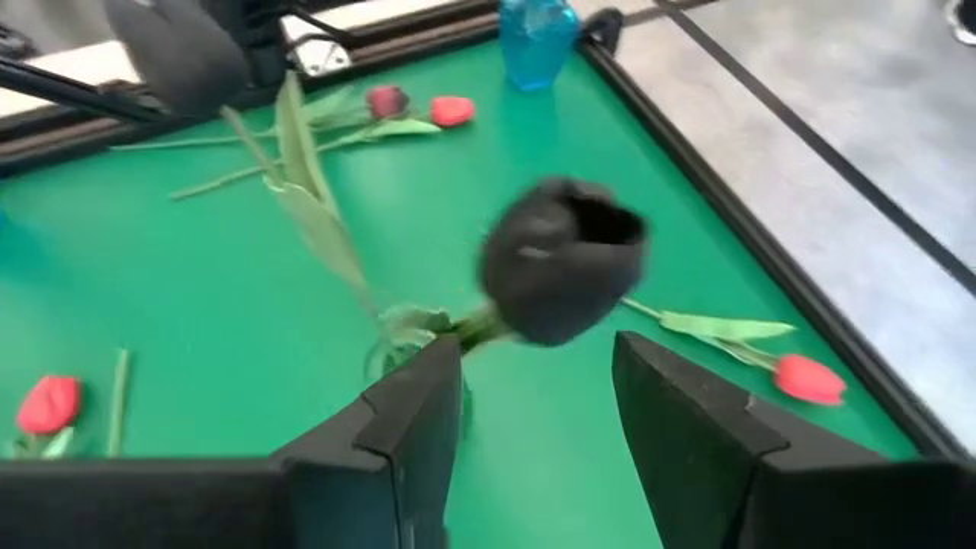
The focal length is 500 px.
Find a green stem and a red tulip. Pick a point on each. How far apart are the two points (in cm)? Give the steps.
Green stem: at (116, 418), depth ≈ 39.5 cm
Red tulip: at (809, 380), depth ≈ 39.9 cm
Gap across the image ≈ 55.8 cm
Depth gap = 39.9 - 39.5 = 0.4 cm
Total distance = √(gap across the image² + depth gap²) = √(55.8² + 0.4²) = 55.8 cm
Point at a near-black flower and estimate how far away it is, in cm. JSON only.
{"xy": [568, 241], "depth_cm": 10.1}
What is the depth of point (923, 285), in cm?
149.0
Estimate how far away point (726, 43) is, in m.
2.066
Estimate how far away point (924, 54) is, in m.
2.047
